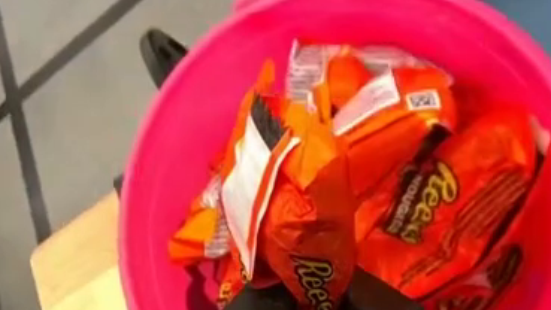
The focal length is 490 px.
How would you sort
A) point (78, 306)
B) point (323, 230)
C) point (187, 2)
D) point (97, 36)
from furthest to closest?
point (97, 36) → point (187, 2) → point (78, 306) → point (323, 230)

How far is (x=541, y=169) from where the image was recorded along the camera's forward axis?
0.14m

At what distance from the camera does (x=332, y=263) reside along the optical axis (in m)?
0.09

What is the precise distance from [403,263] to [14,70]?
6.697ft

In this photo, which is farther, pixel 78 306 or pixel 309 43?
pixel 78 306

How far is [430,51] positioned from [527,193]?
5.1cm

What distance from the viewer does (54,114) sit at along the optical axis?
1674 mm

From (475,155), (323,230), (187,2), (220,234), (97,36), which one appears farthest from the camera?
(97,36)

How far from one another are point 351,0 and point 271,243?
9.8cm

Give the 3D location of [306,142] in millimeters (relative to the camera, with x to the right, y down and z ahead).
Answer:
(6, -2, 88)

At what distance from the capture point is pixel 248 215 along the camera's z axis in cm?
9.0

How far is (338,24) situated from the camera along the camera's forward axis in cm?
16.2

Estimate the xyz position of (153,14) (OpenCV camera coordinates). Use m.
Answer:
(-0.393, -0.448, 1.578)

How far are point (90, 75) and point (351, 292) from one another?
67.22 inches

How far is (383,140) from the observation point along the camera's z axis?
0.13 m

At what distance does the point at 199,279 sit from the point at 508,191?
111 millimetres

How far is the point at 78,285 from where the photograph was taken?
32.7cm

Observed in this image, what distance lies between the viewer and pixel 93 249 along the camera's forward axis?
0.33m

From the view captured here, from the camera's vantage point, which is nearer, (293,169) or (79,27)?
(293,169)

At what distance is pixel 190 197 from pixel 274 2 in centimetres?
7.5

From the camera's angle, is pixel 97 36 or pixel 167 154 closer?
pixel 167 154

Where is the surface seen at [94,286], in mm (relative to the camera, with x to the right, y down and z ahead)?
(-124, 90, 319)

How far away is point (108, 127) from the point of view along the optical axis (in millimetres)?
1530
